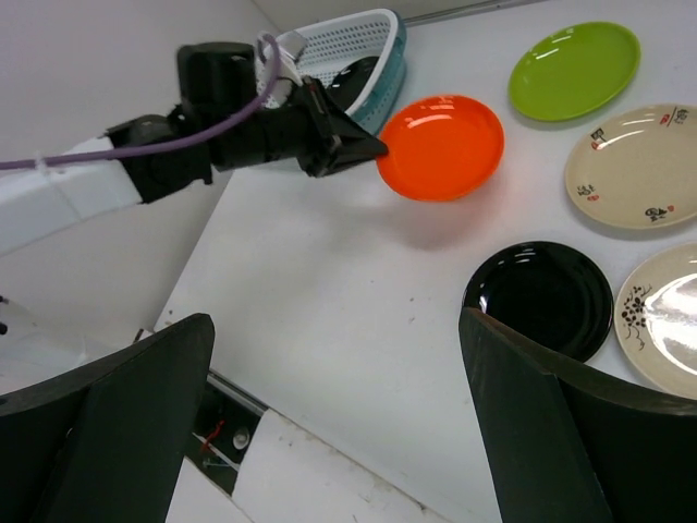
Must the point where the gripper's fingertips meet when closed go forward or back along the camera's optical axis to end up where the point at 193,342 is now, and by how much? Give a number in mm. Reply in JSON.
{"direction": "back", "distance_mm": 19}

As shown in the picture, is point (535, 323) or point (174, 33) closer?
point (535, 323)

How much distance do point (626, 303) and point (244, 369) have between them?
20.12 inches

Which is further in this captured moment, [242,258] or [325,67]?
[325,67]

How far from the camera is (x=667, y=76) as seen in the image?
18.84 inches

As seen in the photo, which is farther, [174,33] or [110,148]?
[174,33]

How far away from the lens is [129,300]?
827 mm

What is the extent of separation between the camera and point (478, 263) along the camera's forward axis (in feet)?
1.692

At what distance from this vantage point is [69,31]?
69.1 cm

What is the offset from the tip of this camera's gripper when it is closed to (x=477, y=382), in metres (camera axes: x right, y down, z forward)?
(0.044, 0.017, -0.019)

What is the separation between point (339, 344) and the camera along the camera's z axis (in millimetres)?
580

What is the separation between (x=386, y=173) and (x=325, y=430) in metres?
0.328

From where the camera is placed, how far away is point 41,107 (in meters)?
0.678

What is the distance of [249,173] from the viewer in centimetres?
86.9

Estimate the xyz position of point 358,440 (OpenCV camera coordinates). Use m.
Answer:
(0.010, 0.209, 0.509)

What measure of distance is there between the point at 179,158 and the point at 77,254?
1.613ft

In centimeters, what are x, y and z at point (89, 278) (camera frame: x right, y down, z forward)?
(-47.0, 2.5, 76.8)

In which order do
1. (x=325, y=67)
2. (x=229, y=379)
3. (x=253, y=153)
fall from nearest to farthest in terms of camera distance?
(x=253, y=153)
(x=229, y=379)
(x=325, y=67)

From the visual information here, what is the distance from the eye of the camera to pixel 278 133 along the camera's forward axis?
443 mm

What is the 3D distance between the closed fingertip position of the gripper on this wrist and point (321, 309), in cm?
47.6

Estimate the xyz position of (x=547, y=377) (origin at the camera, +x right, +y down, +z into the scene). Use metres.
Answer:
(0.039, 0.022, 0.085)

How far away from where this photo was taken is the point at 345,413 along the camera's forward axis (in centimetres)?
53.3

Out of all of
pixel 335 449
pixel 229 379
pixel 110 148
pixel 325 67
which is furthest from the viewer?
pixel 325 67

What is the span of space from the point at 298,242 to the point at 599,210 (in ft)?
1.413

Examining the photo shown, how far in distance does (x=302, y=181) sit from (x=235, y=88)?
14.61 inches

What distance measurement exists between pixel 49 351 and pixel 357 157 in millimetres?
388

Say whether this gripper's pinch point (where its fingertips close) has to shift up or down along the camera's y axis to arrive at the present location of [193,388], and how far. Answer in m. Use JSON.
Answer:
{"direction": "down", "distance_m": 0.018}
